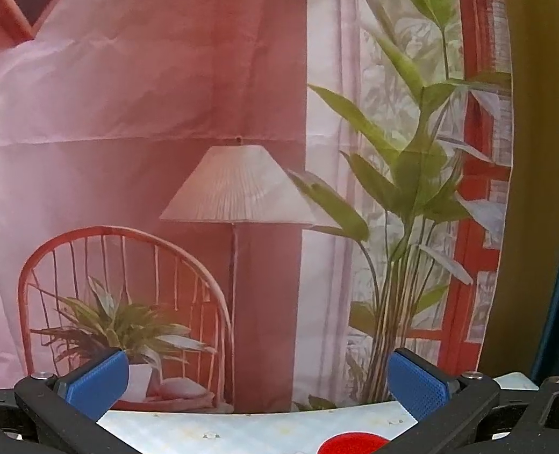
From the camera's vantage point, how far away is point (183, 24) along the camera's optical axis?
1.737 ft

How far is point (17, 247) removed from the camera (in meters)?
0.572

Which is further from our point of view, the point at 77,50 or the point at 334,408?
the point at 334,408

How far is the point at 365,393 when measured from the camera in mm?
696

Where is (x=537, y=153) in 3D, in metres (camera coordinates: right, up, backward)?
(0.515, 0.153, -0.675)

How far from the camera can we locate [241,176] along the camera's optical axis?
1.939ft

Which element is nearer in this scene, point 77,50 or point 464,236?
point 77,50

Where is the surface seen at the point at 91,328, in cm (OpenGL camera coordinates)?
(-32.0, -17.0, -62.0)

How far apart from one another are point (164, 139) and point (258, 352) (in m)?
0.378

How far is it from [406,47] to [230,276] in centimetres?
46.0

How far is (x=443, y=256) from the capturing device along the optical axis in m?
0.649

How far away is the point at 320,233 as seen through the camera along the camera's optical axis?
62.4 centimetres

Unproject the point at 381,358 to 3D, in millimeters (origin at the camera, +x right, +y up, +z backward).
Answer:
(186, -234, -682)

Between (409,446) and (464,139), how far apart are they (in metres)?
0.640

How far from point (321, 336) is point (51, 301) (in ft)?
1.538

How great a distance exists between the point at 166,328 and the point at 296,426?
26.6 centimetres

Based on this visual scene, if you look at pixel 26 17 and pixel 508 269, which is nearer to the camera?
pixel 26 17

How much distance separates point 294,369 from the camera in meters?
0.676

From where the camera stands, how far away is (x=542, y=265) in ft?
2.404

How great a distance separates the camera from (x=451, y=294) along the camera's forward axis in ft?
2.184

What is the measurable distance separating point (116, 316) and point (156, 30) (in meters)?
0.458
